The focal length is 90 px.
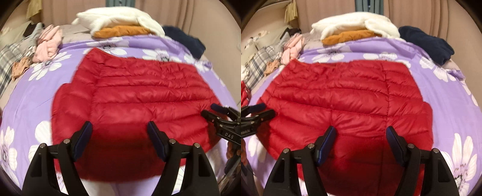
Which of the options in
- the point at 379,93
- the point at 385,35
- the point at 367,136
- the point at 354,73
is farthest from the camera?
the point at 385,35

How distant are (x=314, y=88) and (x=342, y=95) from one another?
0.199ft

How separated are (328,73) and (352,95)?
86 mm

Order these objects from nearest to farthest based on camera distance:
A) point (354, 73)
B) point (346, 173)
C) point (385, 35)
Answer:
1. point (346, 173)
2. point (354, 73)
3. point (385, 35)

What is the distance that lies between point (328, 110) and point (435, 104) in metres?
0.26

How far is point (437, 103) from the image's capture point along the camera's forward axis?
0.20m

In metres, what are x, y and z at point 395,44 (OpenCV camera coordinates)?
(0.166, -0.284, 0.359)

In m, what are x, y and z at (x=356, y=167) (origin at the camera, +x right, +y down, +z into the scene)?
(-0.005, 0.070, 0.084)

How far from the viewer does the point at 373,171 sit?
0.263ft

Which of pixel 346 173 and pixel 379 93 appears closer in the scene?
pixel 346 173

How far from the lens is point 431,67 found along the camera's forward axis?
31.9 cm

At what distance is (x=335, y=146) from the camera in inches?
3.93

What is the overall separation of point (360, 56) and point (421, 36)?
1.174ft

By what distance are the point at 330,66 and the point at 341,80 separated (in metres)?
0.07

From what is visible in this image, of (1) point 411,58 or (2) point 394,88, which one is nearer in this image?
(2) point 394,88

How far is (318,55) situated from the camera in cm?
48.3

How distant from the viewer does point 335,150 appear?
97 mm

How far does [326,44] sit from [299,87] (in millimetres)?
419

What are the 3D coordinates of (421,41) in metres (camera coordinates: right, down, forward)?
(0.307, -0.312, 0.316)

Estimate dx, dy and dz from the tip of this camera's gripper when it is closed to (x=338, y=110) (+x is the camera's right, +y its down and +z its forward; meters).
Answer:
(-0.033, -0.027, 0.000)

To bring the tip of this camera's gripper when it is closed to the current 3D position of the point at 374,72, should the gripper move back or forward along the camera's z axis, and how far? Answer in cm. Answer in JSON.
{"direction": "forward", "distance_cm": 2.9}

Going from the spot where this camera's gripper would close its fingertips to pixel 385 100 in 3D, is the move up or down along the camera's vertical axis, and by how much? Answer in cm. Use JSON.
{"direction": "up", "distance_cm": 4.0}

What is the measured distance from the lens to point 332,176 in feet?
0.25

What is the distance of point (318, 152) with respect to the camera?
6.6 centimetres

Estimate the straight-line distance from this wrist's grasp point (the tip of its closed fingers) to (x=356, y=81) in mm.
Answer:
74

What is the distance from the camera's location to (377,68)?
0.561 feet

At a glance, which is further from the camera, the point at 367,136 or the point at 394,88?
the point at 394,88
